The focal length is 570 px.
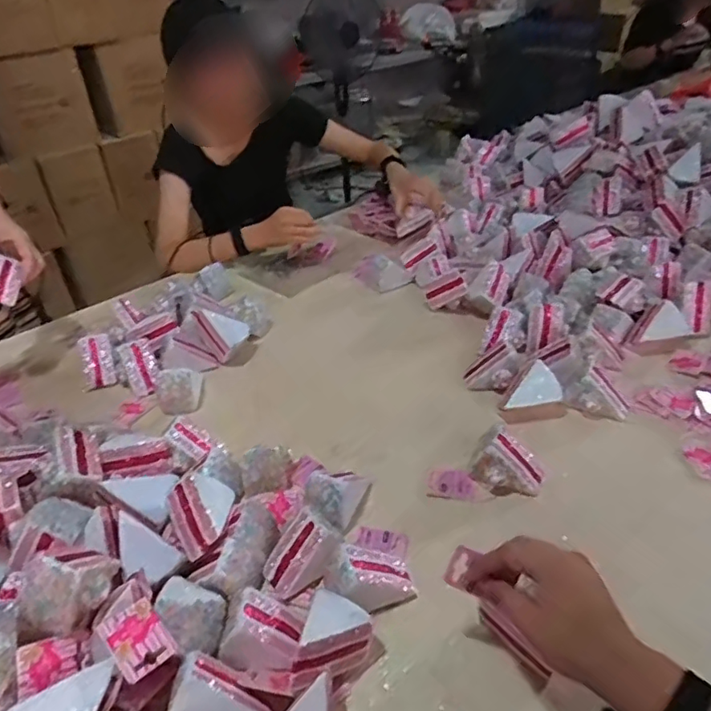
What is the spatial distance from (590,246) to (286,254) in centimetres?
61.7

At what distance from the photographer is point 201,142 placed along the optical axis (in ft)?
4.501

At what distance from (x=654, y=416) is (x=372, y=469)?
1.332 ft

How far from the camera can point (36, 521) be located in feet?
1.915

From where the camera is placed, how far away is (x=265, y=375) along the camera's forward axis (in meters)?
0.903

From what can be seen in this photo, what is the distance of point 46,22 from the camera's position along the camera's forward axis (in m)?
1.836

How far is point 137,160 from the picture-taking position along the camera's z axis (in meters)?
2.176

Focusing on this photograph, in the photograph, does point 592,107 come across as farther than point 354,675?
Yes

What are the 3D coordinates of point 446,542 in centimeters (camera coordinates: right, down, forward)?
(12.1, 24.8, 75.9)

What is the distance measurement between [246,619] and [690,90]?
2.054 m

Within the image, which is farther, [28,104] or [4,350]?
[28,104]

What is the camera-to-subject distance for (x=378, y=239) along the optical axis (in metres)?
1.336

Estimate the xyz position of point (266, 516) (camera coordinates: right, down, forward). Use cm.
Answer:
(-10.4, 18.9, 67.2)

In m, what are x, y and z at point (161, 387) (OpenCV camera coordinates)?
(-0.296, 0.048, 0.871)

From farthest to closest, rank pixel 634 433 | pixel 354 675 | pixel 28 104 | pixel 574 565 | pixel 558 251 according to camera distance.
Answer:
pixel 28 104
pixel 558 251
pixel 634 433
pixel 354 675
pixel 574 565

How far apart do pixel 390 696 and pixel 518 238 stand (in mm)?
850

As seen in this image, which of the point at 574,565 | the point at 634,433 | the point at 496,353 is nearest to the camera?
the point at 574,565

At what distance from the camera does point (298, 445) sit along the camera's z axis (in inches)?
34.57

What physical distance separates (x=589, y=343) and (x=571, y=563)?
1.689ft

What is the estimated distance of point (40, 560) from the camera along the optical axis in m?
0.509

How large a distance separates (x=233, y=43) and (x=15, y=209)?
1262 millimetres

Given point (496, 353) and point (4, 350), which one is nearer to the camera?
point (496, 353)

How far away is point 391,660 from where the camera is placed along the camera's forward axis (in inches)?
22.30
